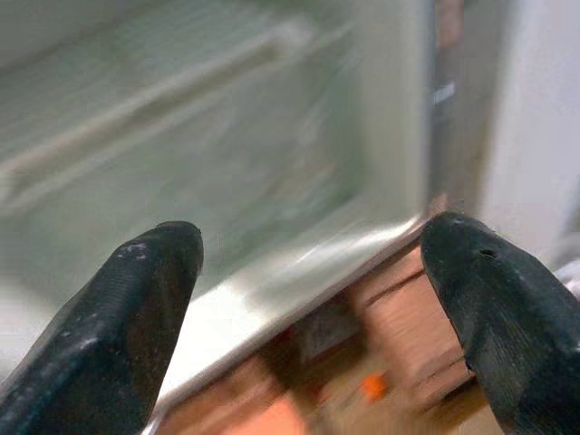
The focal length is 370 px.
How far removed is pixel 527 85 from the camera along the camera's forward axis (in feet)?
0.858

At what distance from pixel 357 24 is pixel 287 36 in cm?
6.8

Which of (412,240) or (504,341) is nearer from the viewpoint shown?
(504,341)

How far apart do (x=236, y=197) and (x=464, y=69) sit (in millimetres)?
272

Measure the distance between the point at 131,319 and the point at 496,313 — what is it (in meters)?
0.065

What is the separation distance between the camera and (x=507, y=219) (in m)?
0.354

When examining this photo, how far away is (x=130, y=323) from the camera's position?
0.201 feet

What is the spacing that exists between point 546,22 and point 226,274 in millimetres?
426

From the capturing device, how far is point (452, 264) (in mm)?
85

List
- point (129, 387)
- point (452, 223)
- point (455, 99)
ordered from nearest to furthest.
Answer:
1. point (129, 387)
2. point (452, 223)
3. point (455, 99)

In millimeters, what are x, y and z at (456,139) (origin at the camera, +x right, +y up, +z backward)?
(153, 79, -352)

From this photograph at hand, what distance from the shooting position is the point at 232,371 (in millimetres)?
492

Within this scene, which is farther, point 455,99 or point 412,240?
point 412,240

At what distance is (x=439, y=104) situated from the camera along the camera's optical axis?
340mm

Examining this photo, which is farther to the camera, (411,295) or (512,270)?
(411,295)

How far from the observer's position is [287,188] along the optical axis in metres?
0.481

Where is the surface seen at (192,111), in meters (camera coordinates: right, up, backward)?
(-0.099, 0.106, -0.356)

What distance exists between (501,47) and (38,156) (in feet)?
1.272

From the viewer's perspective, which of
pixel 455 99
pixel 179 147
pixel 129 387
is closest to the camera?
pixel 129 387

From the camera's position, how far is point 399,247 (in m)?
0.510

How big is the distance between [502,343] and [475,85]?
29.1cm

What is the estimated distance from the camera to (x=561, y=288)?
65 mm

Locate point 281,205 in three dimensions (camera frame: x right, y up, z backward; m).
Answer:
(-0.018, 0.022, -0.492)
